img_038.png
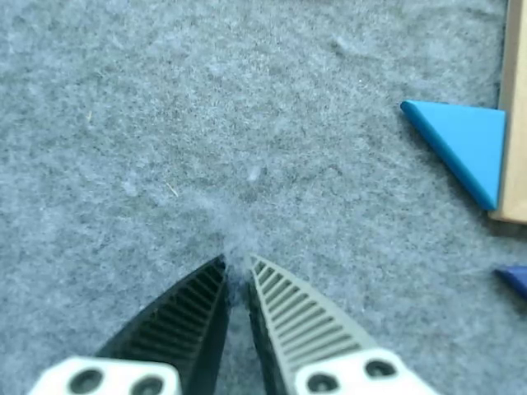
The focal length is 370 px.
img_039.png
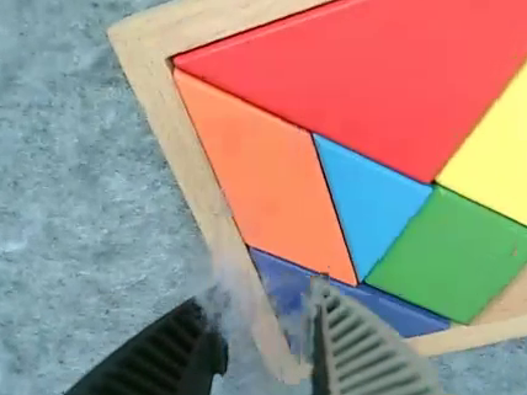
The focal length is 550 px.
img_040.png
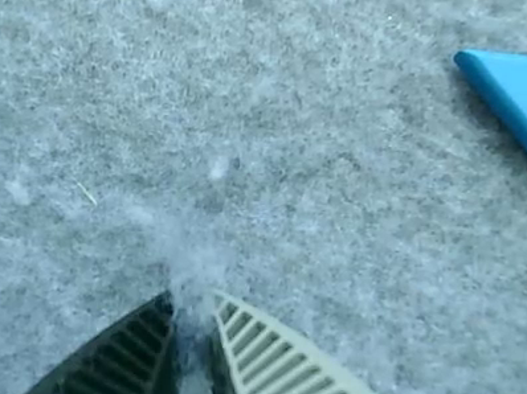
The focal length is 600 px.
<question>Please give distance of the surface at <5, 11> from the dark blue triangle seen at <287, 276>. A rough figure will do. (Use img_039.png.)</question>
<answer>10 centimeters</answer>
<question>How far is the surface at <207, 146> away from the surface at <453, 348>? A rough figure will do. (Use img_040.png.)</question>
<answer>7 centimeters</answer>
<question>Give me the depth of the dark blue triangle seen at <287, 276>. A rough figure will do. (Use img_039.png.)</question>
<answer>15 centimeters</answer>
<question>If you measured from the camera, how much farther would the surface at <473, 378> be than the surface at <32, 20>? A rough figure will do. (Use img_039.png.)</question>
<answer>5 centimeters</answer>
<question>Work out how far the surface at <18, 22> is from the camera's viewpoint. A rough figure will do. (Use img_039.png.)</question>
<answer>13 centimeters</answer>
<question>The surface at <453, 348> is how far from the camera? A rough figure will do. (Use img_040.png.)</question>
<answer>13 centimeters</answer>
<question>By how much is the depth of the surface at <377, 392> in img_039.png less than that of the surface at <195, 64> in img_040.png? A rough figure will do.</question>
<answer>4 centimeters</answer>
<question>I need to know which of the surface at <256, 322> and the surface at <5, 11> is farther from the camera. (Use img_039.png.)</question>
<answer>The surface at <256, 322></answer>
